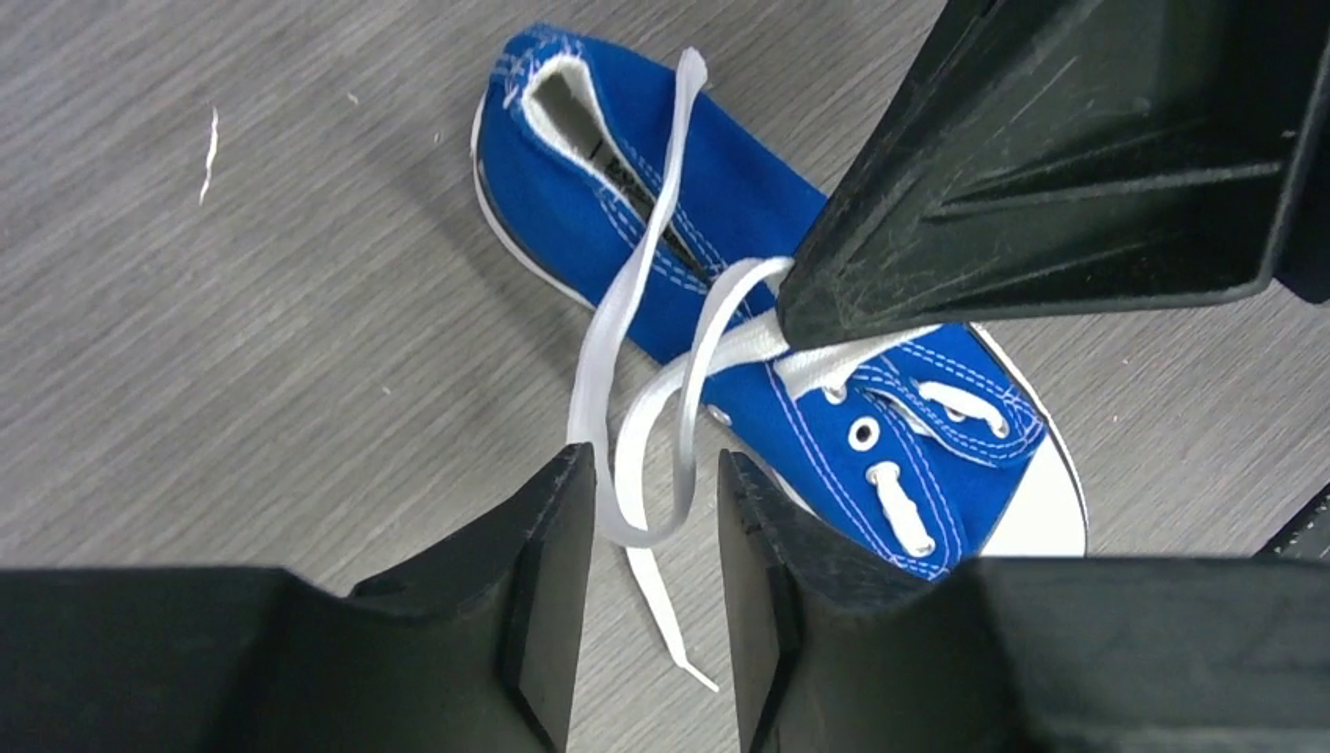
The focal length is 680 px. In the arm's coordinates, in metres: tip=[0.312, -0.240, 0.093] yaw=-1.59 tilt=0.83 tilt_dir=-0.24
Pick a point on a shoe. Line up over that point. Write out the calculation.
Shoe: at (643, 204)
Going straight down, the gripper lands at: (598, 417)
Gap right in the picture: about 0.002 m
Gap up in the picture: about 0.058 m
Picture right, in the arm's axes = (cos(yaw), sin(yaw)) = (cos(-1.59), sin(-1.59)) = (-0.019, -1.000)
Picture up, in the arm's axes = (-sin(yaw), cos(yaw)) = (1.000, -0.019)
Move = gap right * picture right + gap up * picture up = 0.002 * (-0.019, -1.000) + 0.058 * (1.000, -0.019) = (0.058, -0.003) m
Goal = tip + move = (0.312, -0.240) + (0.058, -0.003) = (0.370, -0.243) m
Distance to move = sqrt(0.058^2 + (-0.003)^2) = 0.058 m
Lined up to begin with (within 0.02 m)? 0.058 >= 0.02, so no
